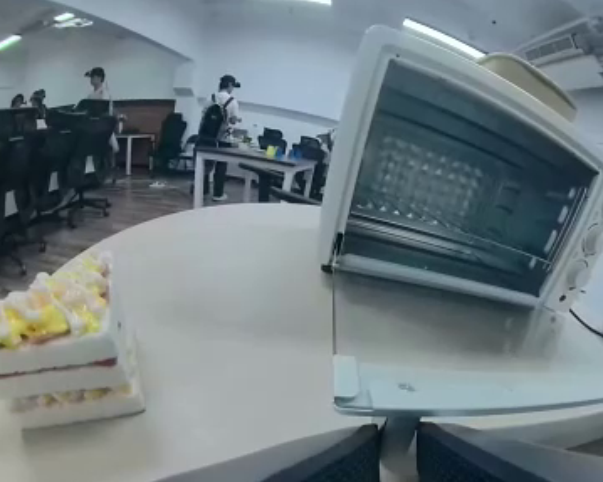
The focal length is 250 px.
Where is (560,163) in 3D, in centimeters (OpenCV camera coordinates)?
(34.5, -13.8, 24.3)

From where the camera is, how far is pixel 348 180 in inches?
10.17

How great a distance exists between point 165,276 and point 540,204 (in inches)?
21.21

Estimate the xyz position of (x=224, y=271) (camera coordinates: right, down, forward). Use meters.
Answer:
(-0.089, 0.032, 0.302)

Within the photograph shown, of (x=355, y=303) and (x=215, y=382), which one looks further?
(x=355, y=303)

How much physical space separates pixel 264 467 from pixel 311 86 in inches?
186.11

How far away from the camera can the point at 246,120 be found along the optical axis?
14.341 ft

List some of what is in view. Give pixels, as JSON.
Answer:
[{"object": "glass door", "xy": [489, 368]}]

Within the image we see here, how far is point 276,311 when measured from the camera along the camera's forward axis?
236mm

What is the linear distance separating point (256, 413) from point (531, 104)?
378mm

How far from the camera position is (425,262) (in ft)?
1.02

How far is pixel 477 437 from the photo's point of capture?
5.8 cm

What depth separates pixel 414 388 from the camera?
0.271 ft

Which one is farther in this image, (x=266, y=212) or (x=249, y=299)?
(x=266, y=212)

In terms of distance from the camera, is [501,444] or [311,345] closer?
[501,444]

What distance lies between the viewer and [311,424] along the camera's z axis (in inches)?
5.02

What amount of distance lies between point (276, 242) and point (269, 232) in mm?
44

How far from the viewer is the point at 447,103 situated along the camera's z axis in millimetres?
258
